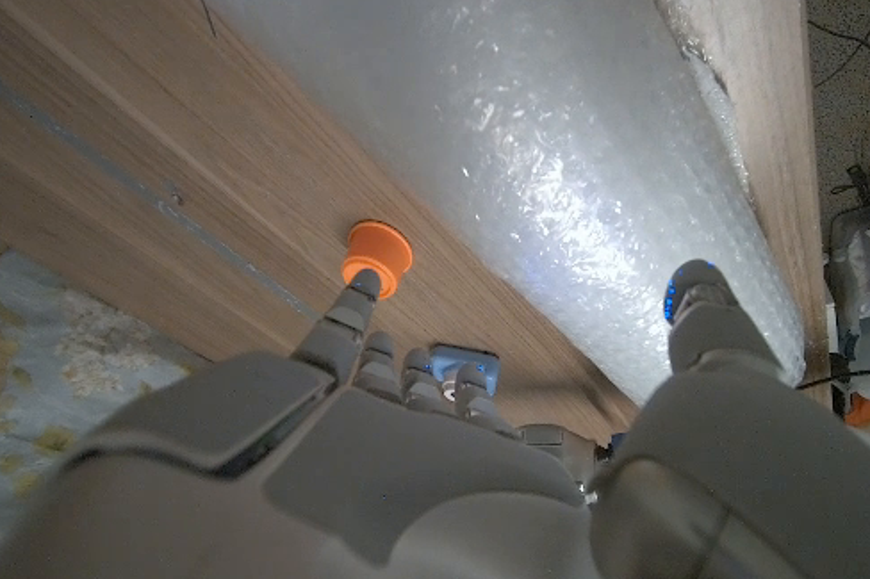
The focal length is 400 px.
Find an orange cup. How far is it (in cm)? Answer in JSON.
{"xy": [378, 252], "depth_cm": 32.9}
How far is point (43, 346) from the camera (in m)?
0.461
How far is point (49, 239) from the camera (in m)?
0.435
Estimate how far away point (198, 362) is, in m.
0.581
